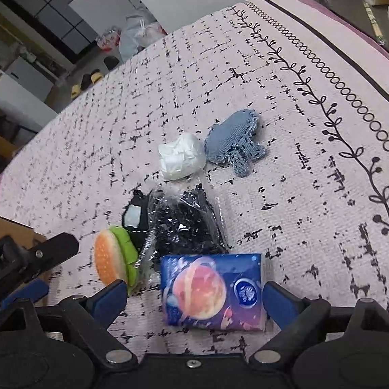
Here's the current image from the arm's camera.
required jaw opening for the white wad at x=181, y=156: 4 cm
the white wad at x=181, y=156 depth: 22 cm
